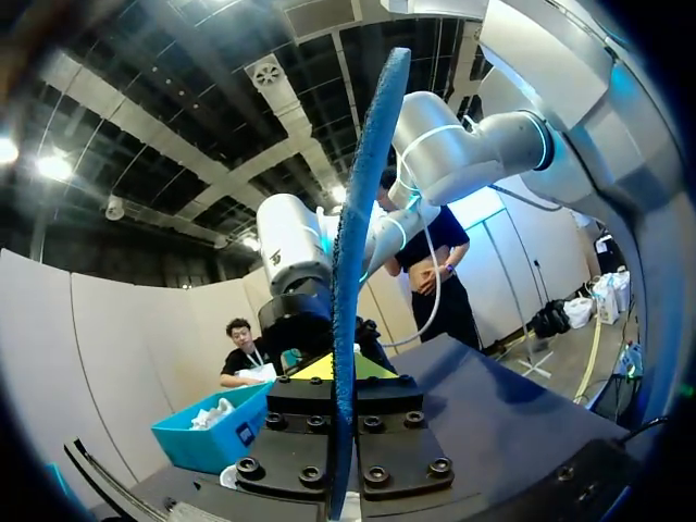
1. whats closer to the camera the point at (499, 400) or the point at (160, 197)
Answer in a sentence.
The point at (499, 400) sits closer.
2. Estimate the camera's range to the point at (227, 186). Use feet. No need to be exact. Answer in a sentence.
That's 15 ft.
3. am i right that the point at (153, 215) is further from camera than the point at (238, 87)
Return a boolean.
True
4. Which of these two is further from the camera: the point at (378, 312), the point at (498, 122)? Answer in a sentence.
It would be the point at (378, 312).
